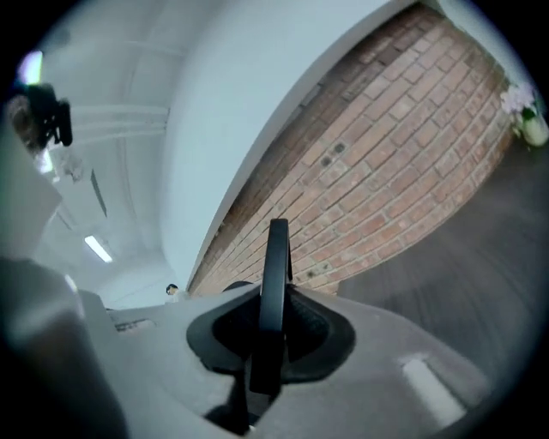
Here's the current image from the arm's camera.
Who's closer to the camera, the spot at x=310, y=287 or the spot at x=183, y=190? It's the spot at x=310, y=287.
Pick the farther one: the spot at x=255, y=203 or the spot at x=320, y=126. The spot at x=255, y=203 lies farther out.
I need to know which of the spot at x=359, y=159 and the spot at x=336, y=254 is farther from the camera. The spot at x=336, y=254 sits farther back.
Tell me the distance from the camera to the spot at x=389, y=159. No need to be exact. Roughly 34cm.
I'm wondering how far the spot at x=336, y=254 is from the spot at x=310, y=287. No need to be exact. Roughly 26cm in a straight line.
